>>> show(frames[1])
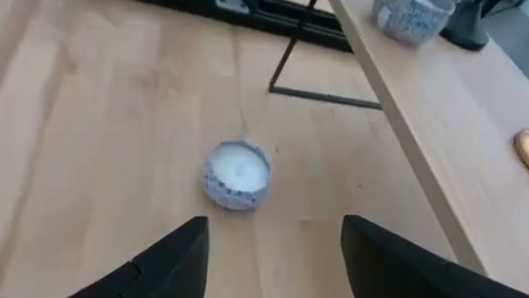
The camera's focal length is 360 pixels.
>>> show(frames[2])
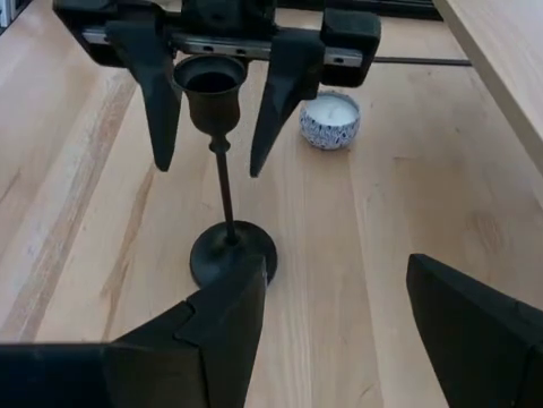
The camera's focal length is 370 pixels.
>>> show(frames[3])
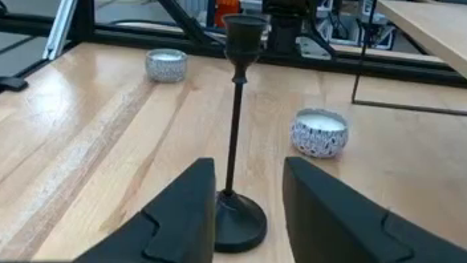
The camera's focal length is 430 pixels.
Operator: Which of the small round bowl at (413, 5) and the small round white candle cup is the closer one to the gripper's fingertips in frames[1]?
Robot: small round white candle cup
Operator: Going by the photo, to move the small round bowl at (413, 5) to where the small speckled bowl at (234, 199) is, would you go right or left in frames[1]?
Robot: left
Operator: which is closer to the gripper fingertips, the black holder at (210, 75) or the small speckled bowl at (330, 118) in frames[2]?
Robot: black holder
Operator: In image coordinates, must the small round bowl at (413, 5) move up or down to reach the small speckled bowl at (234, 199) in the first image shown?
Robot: down
